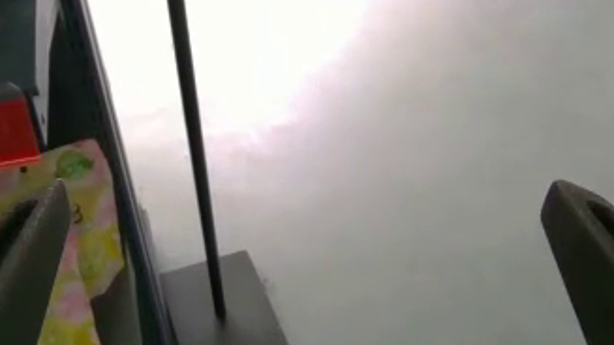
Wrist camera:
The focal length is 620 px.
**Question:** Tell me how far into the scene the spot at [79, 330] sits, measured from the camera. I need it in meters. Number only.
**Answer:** 0.615

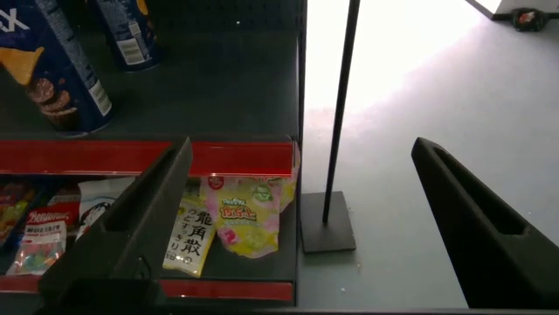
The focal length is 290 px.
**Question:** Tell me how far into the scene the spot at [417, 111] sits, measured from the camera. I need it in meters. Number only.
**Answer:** 1.808

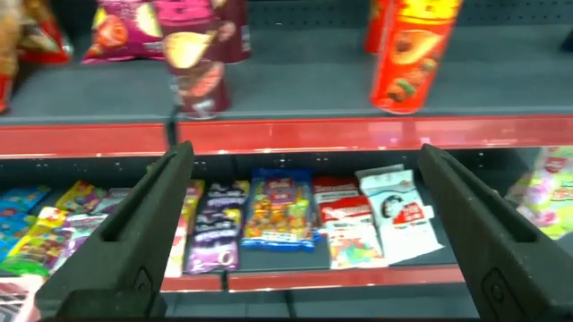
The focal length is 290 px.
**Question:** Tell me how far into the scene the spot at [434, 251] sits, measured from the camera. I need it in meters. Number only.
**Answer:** 0.660

